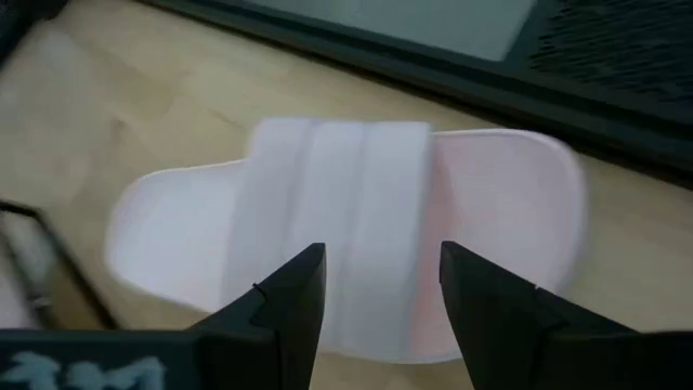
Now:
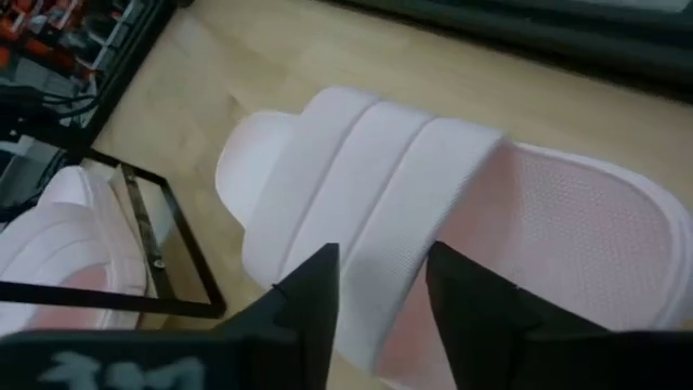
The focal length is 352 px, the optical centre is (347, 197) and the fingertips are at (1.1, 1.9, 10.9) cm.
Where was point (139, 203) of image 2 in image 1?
[8, 242]
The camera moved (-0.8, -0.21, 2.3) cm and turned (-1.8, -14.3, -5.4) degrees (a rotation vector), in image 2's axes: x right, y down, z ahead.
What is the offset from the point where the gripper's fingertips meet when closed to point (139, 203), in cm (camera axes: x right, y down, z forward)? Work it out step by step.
Same point in image 1: (8, 242)
Lens distortion: small
Corrected for the turn = (8, 242) rotated by (1.8, 14.3, 5.4) degrees = (146, 201)
Shift in x = 146 - 139 = 7 px, too small to triangulate
Estimated depth: about 29.2 cm
Right of the camera: about -17.5 cm
Down from the camera: about 0.5 cm
From the fingertips = (right, down, depth) - fingertips = (-17.5, 0.5, 29.2) - (1.1, 1.9, 10.9) = (-18.6, -1.4, 18.3) cm
Between the fingers? no
